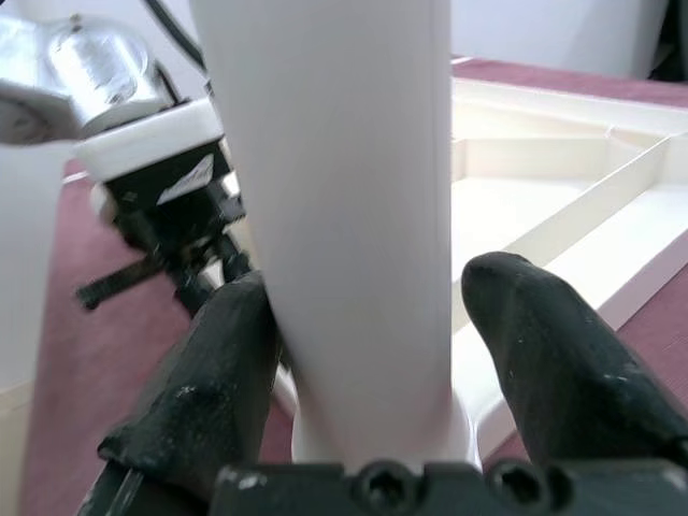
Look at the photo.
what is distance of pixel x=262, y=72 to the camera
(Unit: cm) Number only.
6.3
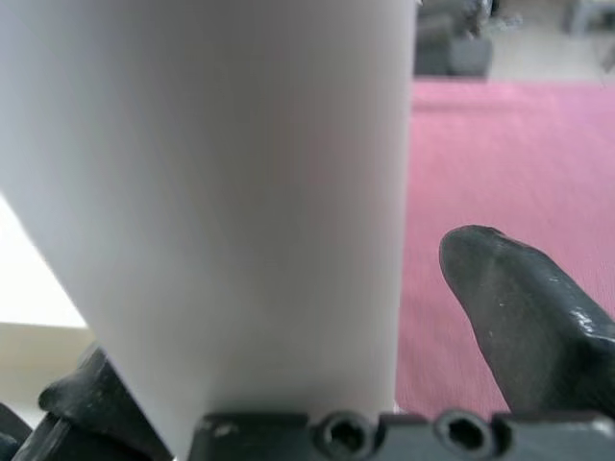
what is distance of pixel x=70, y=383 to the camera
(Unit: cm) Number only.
6.5
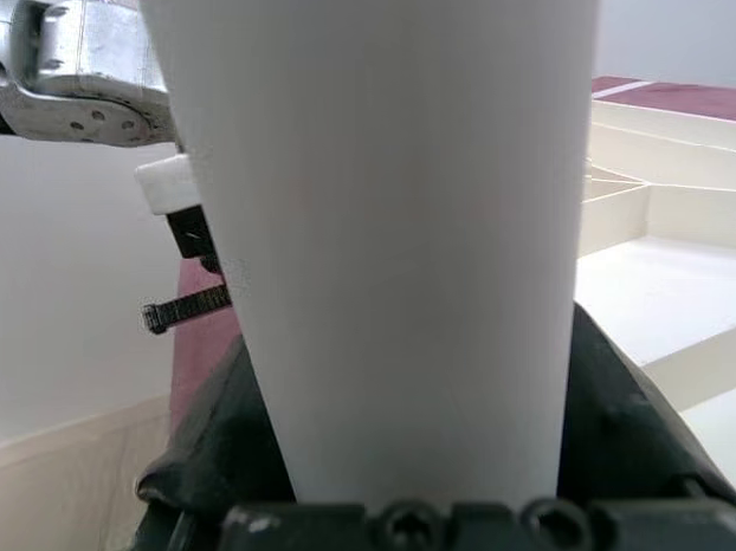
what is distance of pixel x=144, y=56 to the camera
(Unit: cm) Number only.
20.9
